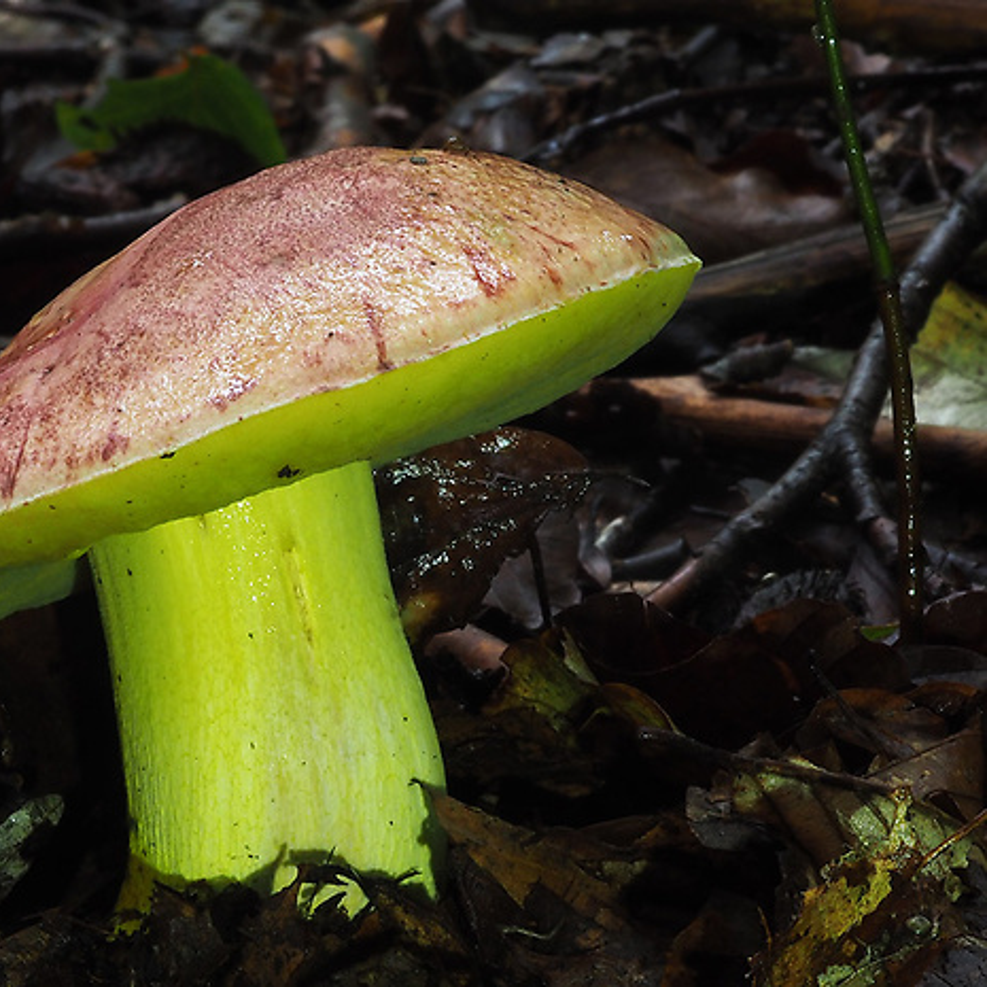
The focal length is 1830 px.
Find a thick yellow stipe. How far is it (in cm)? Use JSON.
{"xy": [268, 693], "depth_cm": 20.4}
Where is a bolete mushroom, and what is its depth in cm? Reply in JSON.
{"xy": [240, 480], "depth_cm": 18.3}
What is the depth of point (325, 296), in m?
0.177
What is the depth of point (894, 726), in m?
0.210
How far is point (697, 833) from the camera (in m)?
0.196
